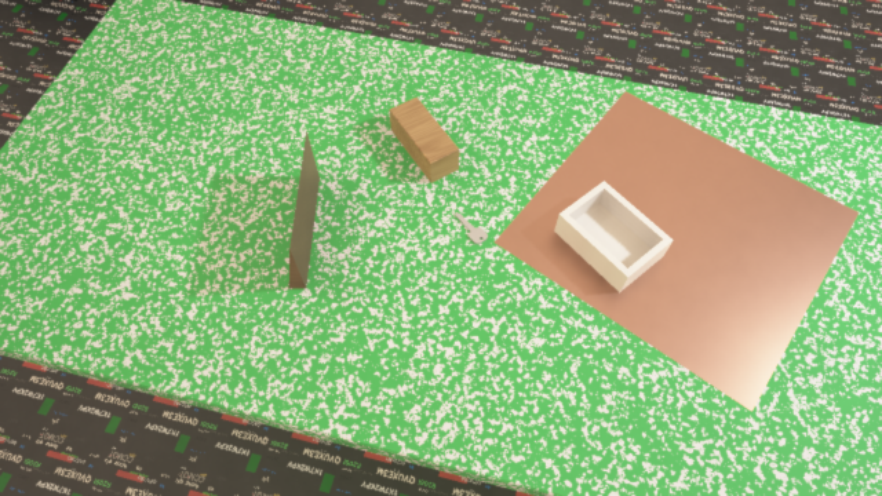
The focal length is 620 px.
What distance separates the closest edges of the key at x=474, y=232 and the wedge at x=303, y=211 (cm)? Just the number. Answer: 16.9
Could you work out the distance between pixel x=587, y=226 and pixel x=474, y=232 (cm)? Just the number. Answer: 13.3
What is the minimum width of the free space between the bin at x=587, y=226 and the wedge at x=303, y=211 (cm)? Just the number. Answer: 28.6
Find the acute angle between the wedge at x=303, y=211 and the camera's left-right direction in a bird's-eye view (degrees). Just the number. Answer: 90
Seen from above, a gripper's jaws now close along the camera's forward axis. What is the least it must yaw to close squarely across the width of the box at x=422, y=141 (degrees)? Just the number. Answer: 58
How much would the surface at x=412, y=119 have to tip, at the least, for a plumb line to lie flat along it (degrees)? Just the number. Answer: 90
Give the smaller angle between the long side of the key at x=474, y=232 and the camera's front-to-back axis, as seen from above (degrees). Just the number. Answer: 38
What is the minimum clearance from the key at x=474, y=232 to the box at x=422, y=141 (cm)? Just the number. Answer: 5.4
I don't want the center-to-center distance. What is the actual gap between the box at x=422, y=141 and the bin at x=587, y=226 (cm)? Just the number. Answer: 14.5
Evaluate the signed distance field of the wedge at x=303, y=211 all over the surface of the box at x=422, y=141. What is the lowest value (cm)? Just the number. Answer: 11.4
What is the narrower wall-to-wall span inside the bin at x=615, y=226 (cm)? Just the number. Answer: 5.9
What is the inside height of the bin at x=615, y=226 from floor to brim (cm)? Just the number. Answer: 2.9
